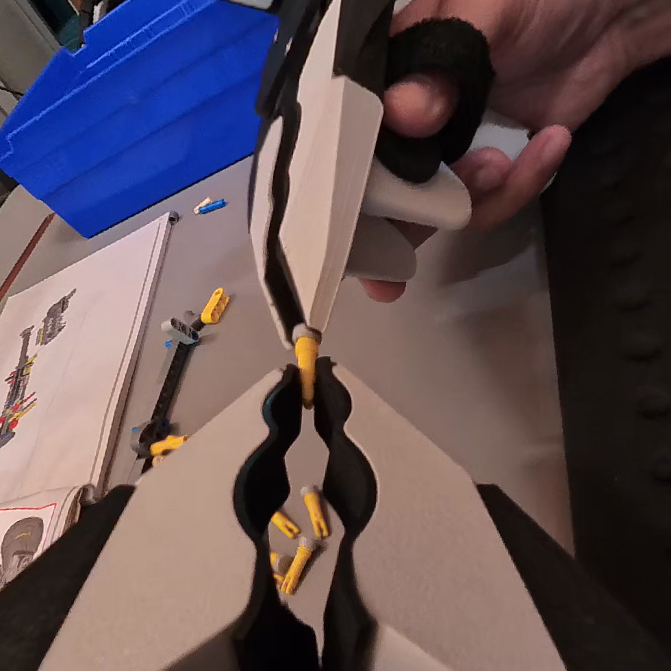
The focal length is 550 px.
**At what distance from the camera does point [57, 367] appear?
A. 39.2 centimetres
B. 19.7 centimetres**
A. 39.2 centimetres

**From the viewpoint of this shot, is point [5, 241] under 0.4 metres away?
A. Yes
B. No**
B. No

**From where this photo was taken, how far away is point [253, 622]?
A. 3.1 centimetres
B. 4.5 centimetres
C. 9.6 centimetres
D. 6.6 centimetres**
D. 6.6 centimetres

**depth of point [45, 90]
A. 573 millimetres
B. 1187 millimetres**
A. 573 millimetres

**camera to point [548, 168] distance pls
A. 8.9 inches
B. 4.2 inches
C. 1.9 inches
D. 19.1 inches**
A. 8.9 inches

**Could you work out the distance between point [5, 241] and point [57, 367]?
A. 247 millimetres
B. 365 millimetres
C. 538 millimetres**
B. 365 millimetres

